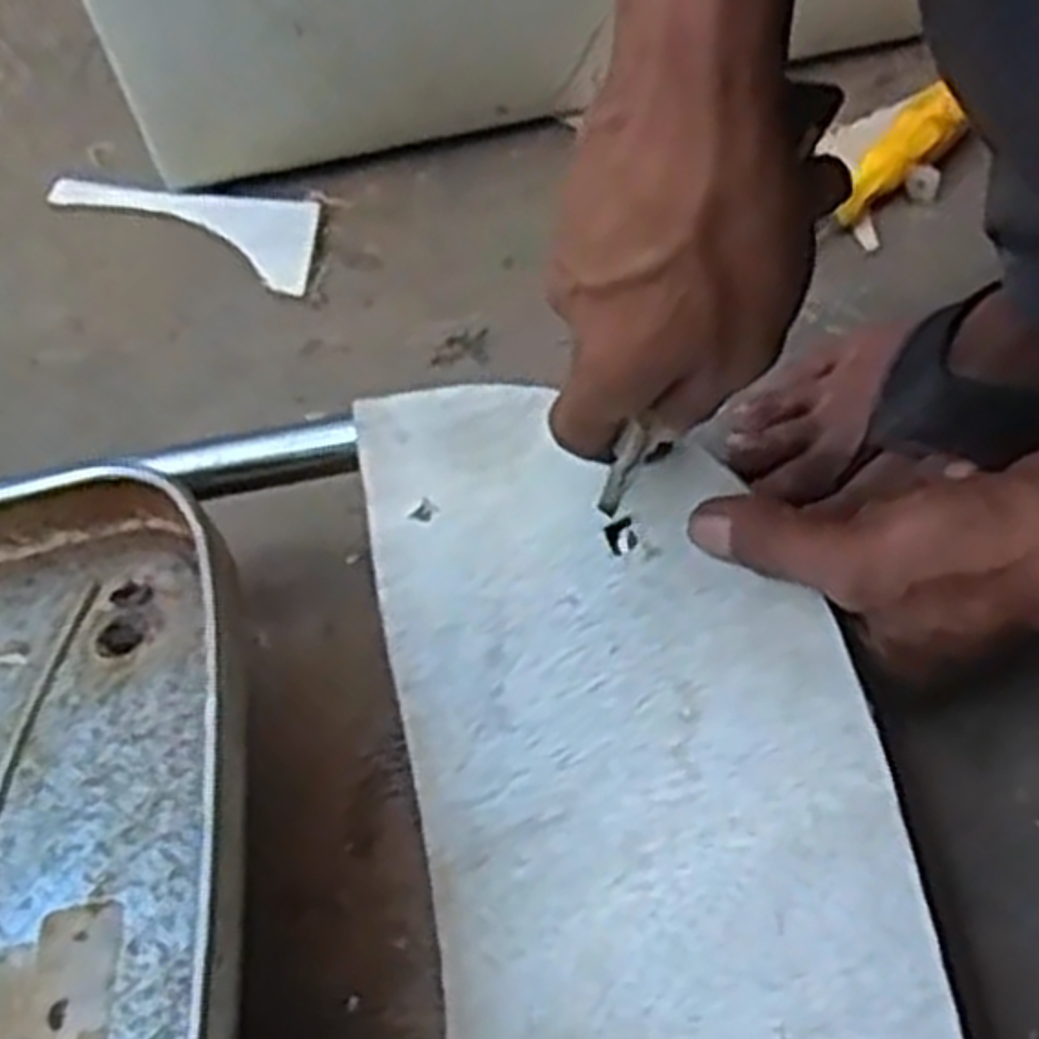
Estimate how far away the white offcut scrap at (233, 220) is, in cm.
72.4
